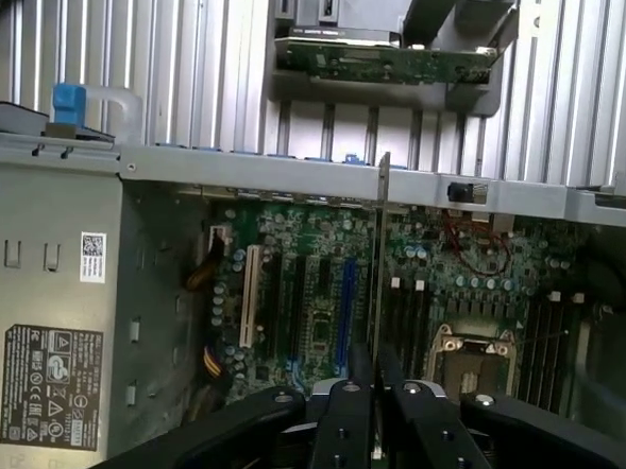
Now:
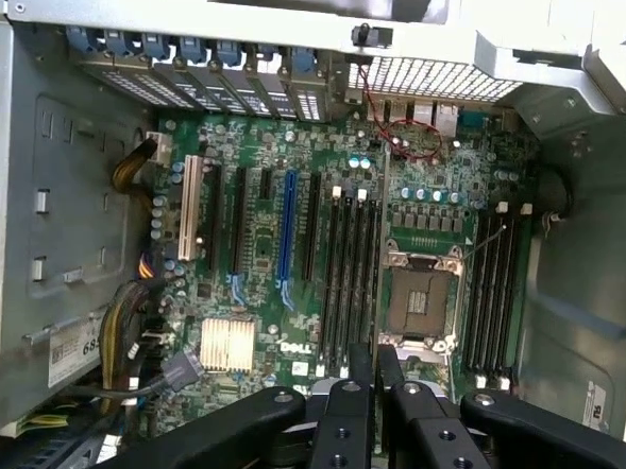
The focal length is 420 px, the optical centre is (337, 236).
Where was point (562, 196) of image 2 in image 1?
[616, 290]
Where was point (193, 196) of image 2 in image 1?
[254, 285]
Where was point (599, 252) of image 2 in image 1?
out of view
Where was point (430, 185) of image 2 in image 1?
[483, 271]
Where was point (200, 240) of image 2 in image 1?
[261, 327]
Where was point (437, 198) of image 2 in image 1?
[490, 286]
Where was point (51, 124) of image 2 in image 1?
[143, 255]
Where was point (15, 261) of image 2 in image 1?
[116, 395]
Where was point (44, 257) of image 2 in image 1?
[135, 380]
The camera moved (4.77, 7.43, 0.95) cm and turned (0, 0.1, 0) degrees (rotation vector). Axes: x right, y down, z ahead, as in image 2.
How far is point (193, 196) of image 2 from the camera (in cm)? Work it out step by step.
In image 1: (254, 285)
Lens distortion: small
Corrected for the turn = (254, 285) rotated by (0, -0.1, 0) degrees = (253, 285)
Shift in y = 285 - 196 = 89 px
Pixels from centre = 285 - 236 = 49 px
Depth = (focal length · move down - pixels from centre · move ahead) / shift = (420 · 7.43 - 49 · 0.95) / 89 = (3120.6 - 46.55) / 89 = 3074.05 / 89 = 34.5 cm
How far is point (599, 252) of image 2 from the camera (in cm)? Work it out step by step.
In image 1: out of view, so can't triangulate
Depth by eye ≈ 26.8 cm
